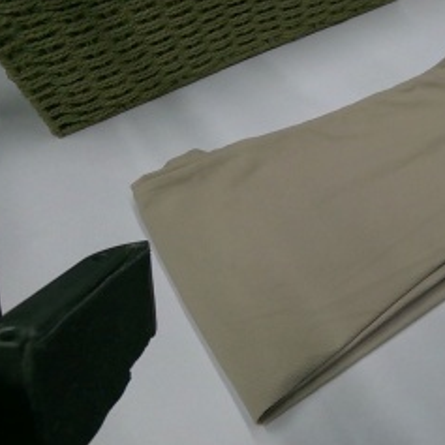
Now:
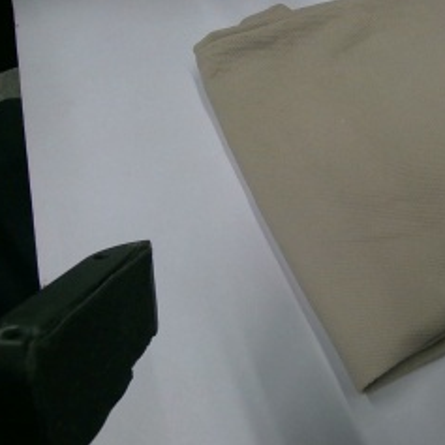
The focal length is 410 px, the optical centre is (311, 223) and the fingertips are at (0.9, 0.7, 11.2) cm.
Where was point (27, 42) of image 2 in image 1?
out of view
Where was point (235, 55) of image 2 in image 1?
[162, 190]
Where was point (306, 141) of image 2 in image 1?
[217, 249]
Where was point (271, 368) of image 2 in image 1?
[194, 419]
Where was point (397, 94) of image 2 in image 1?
[280, 208]
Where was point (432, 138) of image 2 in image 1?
[306, 236]
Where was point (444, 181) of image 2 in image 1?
[315, 266]
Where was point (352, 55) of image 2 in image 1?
[248, 182]
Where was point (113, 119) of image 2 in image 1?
[69, 245]
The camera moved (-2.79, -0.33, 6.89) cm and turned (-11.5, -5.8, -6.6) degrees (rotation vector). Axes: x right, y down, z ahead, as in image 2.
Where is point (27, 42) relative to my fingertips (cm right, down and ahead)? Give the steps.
In image 1: out of view, so can't triangulate
Estimated depth ≈ 25.4 cm
Right of the camera ≈ -17.8 cm
Down from the camera ≈ -11.4 cm
From the fingertips = (right, down, depth) − fingertips = (-17.8, -11.4, 25.4) − (0.9, 0.7, 11.2) = (-18.7, -12.1, 14.2) cm
Would the fingertips close on that exact spot? no
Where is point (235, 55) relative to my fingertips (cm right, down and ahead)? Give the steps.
In image 1: (162, 190)
Lens distortion: small
Corrected for the turn = (162, 190) rotated by (11.5, 5.8, 6.6) degrees = (212, 92)
Parallax in y = 92 − 55 = 37 px
Pixels from centre = 92 − 223 = -131 px
Depth = (focal length × move down − pixels from centre × move ahead) / parallax = (410 × (-0.33) − (-131) × 6.89) / 37 = (-135.3 − (-902.59)) / 37 = 767.29 / 37 = 20.7 cm
Right of the camera = (x − centre x) × depth / focal length = (235 − 311) × 20.7 / 410 = -3.8 cm
Down from the camera = (y − centre y) × depth / focal length = (55 − 223) × 20.7 / 410 = -8.5 cm
From the fingertips = (right, down, depth) − fingertips = (-3.8, -8.5, 20.7) − (0.9, 0.7, 11.2) = (-4.7, -9.2, 9.5) cm
Would the fingertips close on that exact spot? no
